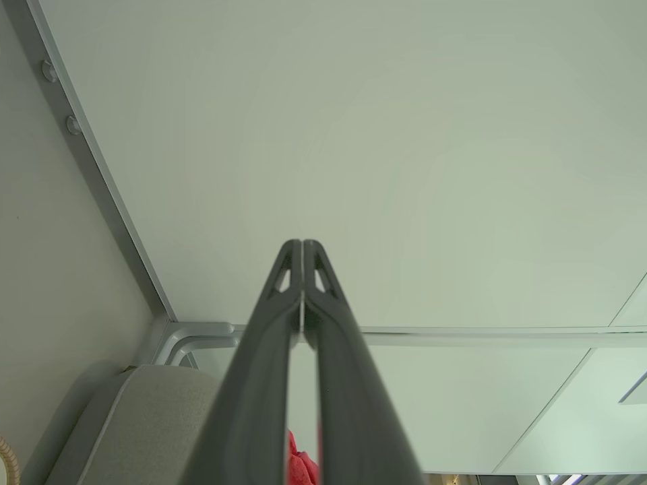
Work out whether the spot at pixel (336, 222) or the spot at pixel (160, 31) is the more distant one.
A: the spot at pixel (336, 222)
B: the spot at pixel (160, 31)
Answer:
A
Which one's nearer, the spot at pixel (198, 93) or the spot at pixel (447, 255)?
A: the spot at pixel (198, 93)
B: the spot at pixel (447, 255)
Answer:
A
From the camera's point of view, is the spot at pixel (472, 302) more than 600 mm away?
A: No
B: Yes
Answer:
B
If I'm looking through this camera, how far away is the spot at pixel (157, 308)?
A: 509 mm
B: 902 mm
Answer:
B
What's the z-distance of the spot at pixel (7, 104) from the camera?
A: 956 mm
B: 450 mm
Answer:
B
